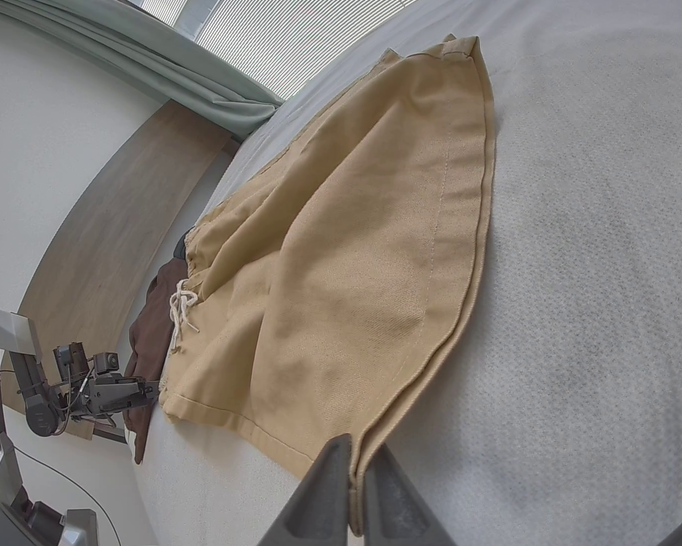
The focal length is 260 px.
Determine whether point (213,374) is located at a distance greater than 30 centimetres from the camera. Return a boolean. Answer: False
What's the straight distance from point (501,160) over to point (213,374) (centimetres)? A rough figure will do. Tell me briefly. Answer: ~20 centimetres
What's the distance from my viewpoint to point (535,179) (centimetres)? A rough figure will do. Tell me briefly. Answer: I'd estimate 8 centimetres.
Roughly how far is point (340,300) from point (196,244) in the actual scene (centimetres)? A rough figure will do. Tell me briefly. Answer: Roughly 31 centimetres.
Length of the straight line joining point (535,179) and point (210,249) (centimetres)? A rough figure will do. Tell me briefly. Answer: It comes to 34 centimetres.
